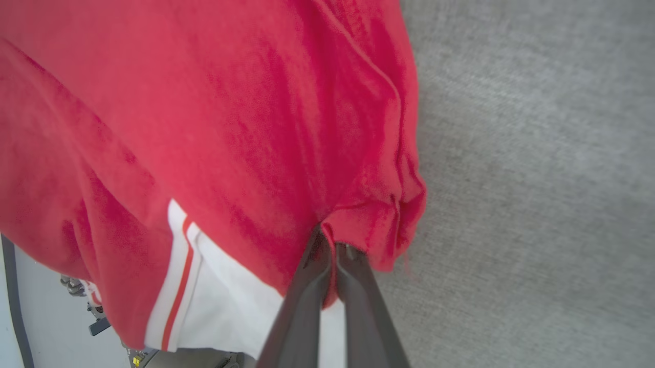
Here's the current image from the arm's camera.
Distance of point (438, 297) from the lens (centimeters)? Round it. Return JSON.
=> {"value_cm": 10}
If I'm looking through this camera, how far away is point (588, 87) (centimeters)? Round it. Return JSON.
=> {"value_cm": 7}
Distance of point (501, 123) from camera < 5 cm? Return JSON.
=> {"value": false}
How far are point (539, 301) and point (438, 297) from each other (centimeters)? Round it. Return JSON.
=> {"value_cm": 4}
Point (539, 301) is how far from the camera (centimeters)? Round it. Return JSON.
=> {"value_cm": 9}
Tell me the distance from the camera to point (457, 195). Answer in centimeters. Round it. Return JSON.
=> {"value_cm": 9}
Taking depth into account, what's the distance between point (457, 195) and point (587, 143) (centimeters)? Round it. Return JSON.
=> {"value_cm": 4}
